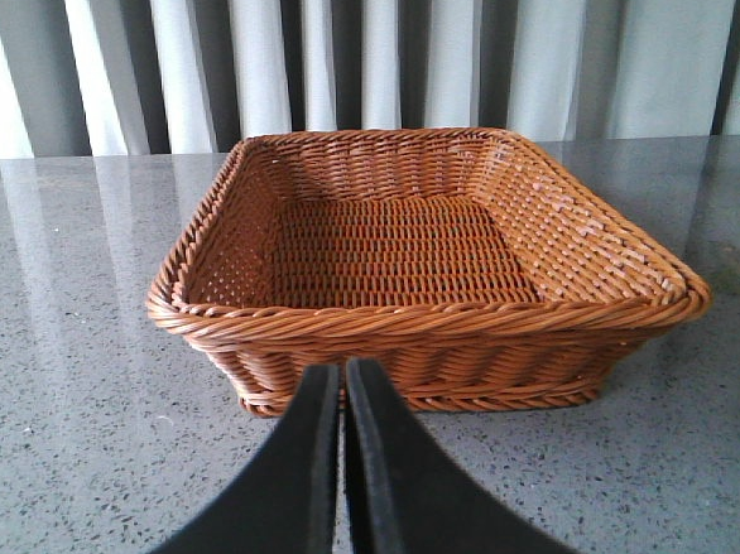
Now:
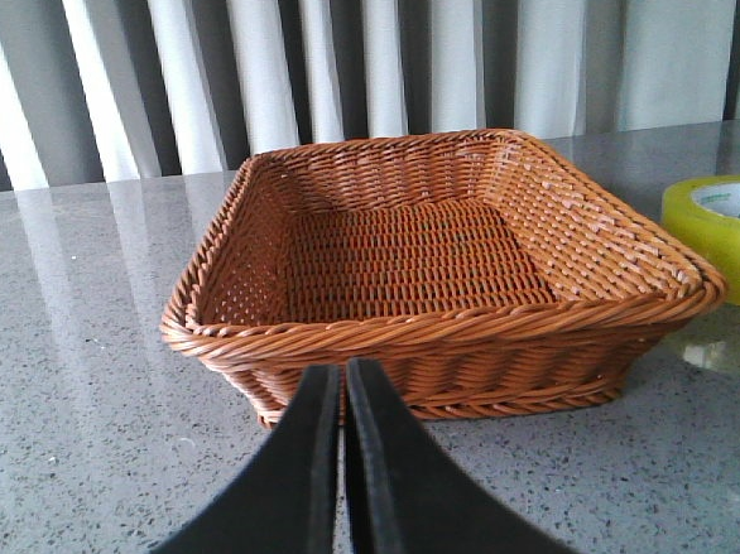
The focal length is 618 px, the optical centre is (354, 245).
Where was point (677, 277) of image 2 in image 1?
[662, 284]
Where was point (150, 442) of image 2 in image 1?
[128, 418]
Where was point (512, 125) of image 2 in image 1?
[504, 125]
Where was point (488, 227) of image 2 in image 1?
[476, 225]
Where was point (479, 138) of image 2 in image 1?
[472, 136]
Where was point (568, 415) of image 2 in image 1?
[546, 414]
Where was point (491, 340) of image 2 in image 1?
[478, 335]
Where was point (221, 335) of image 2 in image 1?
[208, 314]
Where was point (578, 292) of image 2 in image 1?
[563, 293]
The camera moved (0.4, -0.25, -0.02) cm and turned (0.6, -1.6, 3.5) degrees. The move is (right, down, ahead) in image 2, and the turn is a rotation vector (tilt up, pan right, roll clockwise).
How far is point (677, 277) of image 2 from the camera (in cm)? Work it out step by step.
Same point in image 1: (662, 284)
Lens distortion: small
Corrected for the turn = (662, 284) rotated by (-0.6, 1.6, -3.5) degrees = (686, 271)
Disparity in x = 686 - 677 = 9 px, too small to triangulate
Depth by eye: about 28.2 cm
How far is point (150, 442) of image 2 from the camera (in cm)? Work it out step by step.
Same point in image 1: (128, 418)
Lens distortion: small
Corrected for the turn = (128, 418) rotated by (-0.6, 1.6, -3.5) degrees = (158, 436)
Disparity in x = 158 - 150 = 8 px, too small to triangulate
Depth by eye: about 30.1 cm
